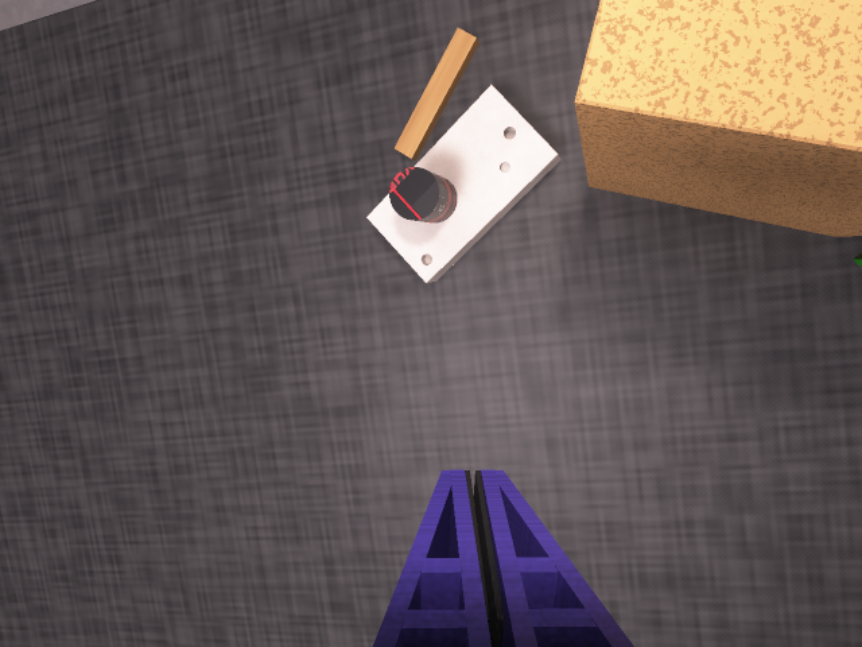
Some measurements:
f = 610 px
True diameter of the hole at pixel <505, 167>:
7 mm
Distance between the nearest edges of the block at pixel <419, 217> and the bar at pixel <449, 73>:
9 mm
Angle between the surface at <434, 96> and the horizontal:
1 degree
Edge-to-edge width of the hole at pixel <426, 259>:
7 mm
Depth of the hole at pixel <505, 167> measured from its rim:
7 mm
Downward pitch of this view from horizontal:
73 degrees
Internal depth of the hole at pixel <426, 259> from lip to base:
9 mm
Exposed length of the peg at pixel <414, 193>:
45 mm
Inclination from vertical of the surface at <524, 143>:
90 degrees
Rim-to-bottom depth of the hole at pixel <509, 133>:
11 mm
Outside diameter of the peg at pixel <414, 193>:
29 mm
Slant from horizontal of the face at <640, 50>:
0 degrees
